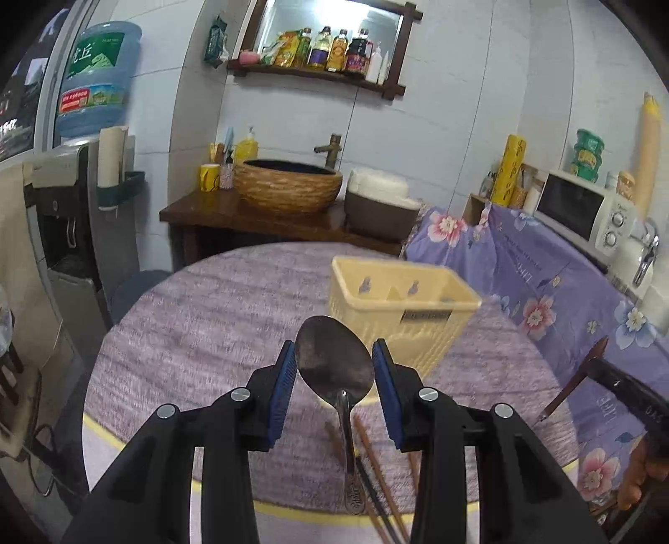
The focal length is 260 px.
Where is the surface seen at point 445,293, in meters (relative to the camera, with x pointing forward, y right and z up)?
(0.271, 0.125, -0.014)

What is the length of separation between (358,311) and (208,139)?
1.070 meters

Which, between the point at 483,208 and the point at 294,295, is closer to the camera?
the point at 294,295

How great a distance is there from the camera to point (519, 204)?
2.997 feet

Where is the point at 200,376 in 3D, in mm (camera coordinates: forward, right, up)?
(255, -157, -112)

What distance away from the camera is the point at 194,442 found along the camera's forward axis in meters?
0.063

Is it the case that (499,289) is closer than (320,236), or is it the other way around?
(320,236)

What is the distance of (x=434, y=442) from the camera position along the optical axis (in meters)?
0.056

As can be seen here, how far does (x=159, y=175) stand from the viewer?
0.652m

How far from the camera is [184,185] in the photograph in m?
0.789

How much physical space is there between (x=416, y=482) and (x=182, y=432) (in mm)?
244

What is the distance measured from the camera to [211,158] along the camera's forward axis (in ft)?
3.080

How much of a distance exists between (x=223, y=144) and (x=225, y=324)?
3.051ft

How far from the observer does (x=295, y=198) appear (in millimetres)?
725

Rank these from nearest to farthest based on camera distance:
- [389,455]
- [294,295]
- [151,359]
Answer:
[389,455] < [151,359] < [294,295]

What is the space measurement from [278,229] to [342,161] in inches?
21.61

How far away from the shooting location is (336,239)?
0.749 meters
